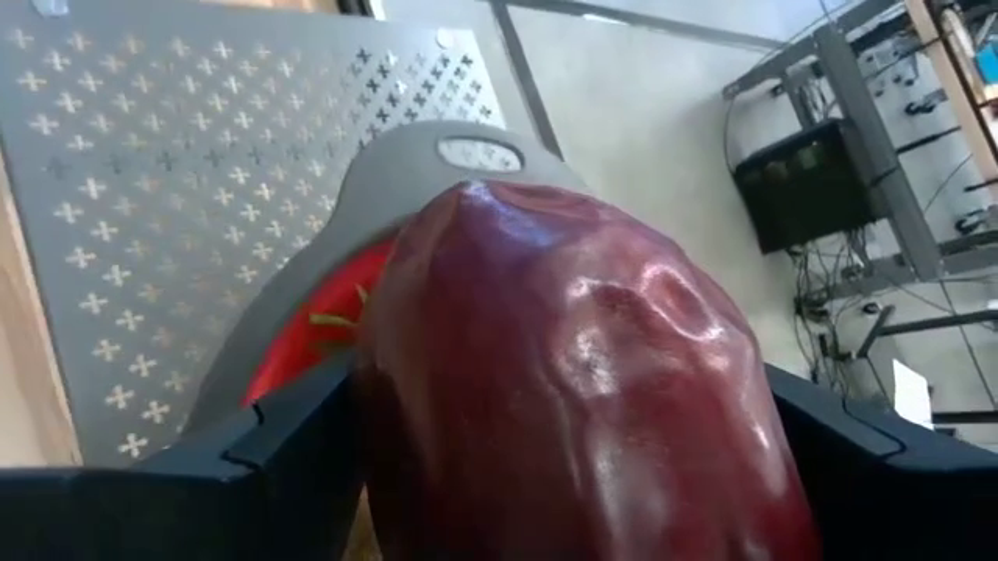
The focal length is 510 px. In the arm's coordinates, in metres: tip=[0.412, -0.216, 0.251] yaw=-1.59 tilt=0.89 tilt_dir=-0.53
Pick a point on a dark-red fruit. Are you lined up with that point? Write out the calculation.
Dark-red fruit: pixel (577, 374)
Spot straight below the gripper: (545, 364)
Error right in the image ≈ -0.026 m, ignoring height (the point only appears right of the landing spot because of the viewpoint)
Error up in the image ≈ -0.012 m
Image right, in the arm's axes = (cos(yaw), sin(yaw)) = (cos(-1.59), sin(-1.59)) = (-0.019, -1.000)
Image up, in the arm's axes = (-sin(yaw), cos(yaw)) = (1.000, -0.019)
Move = error right × image right + error up × image up = -0.026 × (-0.019, -1.000) + (-0.012) × (1.000, -0.019) = (-0.012, 0.026) m
Goal = tip + move = (0.412, -0.216) + (-0.012, 0.026) = (0.400, -0.190) m
Length of the move = √((-0.012)² + 0.026²) = 0.029 m
Lined up (within 0.02 m)? 0.029 ≥ 0.02, so no
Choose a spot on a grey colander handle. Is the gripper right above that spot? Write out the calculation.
Grey colander handle: pixel (479, 153)
Spot straight below the gripper: (545, 364)
Error right in the image ≈ 0.003 m
Error up in the image ≈ 0.079 m
Image right, in the arm's axes = (cos(yaw), sin(yaw)) = (cos(-1.59), sin(-1.59)) = (-0.019, -1.000)
Image up, in the arm's axes = (-sin(yaw), cos(yaw)) = (1.000, -0.019)
Move = error right × image right + error up × image up = 0.003 × (-0.019, -1.000) + 0.079 × (1.000, -0.019) = (0.079, -0.005) m
Goal = tip + move = (0.412, -0.216) + (0.079, -0.005) = (0.491, -0.221) m
Length of the move = √(0.079² + (-0.005)²) = 0.079 m
Lined up (within 0.02 m)? 0.079 ≥ 0.02, so no
